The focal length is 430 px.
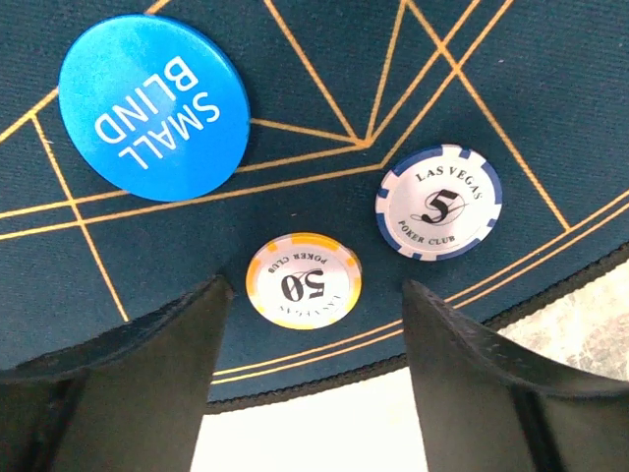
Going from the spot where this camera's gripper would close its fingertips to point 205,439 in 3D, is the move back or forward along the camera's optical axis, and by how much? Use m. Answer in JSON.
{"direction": "forward", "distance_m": 0.055}

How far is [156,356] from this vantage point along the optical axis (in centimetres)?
9.5

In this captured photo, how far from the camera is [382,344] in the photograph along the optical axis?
0.17 metres

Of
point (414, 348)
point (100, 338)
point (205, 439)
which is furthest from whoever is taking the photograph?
point (205, 439)

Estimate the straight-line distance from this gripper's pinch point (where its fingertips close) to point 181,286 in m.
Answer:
0.05

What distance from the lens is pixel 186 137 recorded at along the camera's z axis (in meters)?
0.12

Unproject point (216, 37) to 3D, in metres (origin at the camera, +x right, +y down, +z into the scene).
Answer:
(-0.026, -0.052, 0.112)

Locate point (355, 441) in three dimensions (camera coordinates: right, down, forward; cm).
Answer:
(2.0, 10.0, 20.6)

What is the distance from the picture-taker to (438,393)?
0.10 meters

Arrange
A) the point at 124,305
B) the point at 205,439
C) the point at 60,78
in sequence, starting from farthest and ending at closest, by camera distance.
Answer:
the point at 205,439 → the point at 124,305 → the point at 60,78

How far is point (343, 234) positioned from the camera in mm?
142

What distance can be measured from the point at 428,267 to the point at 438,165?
39mm

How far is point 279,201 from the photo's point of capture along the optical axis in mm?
136

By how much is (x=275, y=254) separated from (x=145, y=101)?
6.0 centimetres

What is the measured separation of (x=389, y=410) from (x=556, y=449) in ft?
0.49

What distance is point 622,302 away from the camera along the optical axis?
0.536ft

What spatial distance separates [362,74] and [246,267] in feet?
0.24

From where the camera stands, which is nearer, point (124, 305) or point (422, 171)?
point (422, 171)

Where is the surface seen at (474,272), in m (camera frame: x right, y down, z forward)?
(0.057, 0.013, 0.149)

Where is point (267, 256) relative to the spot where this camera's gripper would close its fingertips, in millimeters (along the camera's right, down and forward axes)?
(-15, -12, -5)

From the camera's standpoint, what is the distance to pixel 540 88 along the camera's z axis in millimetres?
118

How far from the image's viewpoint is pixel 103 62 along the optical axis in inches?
4.34

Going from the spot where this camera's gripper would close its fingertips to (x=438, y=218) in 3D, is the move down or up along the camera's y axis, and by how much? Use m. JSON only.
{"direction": "up", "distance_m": 0.024}

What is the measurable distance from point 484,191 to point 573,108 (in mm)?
34

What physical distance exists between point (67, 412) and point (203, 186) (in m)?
0.07

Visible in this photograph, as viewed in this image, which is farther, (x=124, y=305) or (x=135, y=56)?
(x=124, y=305)
